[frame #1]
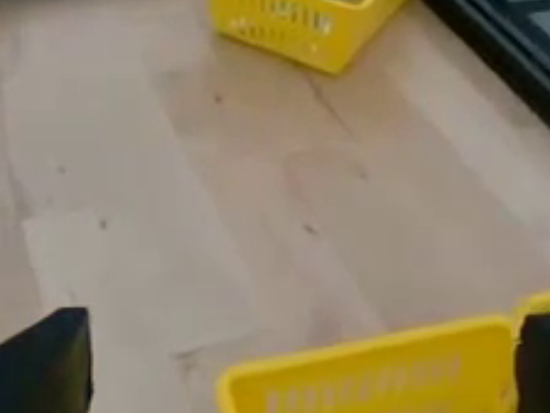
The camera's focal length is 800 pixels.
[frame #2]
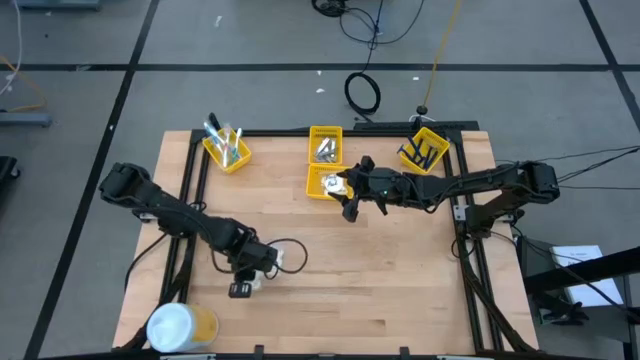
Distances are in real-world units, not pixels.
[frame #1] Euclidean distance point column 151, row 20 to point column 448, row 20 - 198 mm
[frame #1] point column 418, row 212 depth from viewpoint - 412 mm
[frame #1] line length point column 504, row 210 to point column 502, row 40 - 137 mm
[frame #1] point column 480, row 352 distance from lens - 295 mm
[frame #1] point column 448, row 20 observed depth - 540 mm
